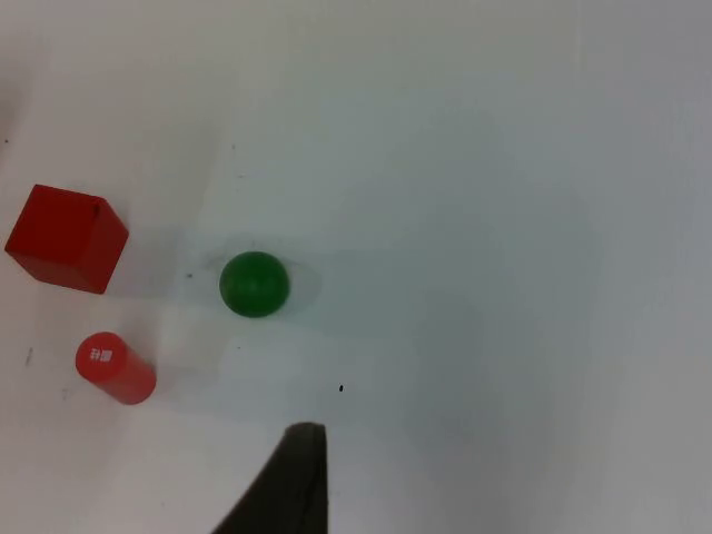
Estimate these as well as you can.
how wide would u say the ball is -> approx. 4.4 cm
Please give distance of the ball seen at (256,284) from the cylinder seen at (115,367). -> approx. 9.5 cm
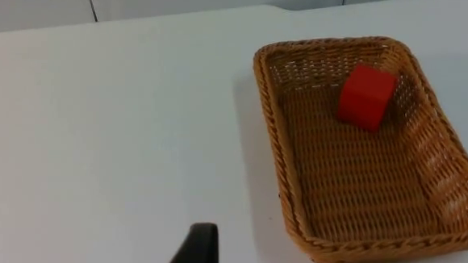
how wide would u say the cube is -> approx. 4.9 cm
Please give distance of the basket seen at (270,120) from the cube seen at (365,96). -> approx. 10.9 cm
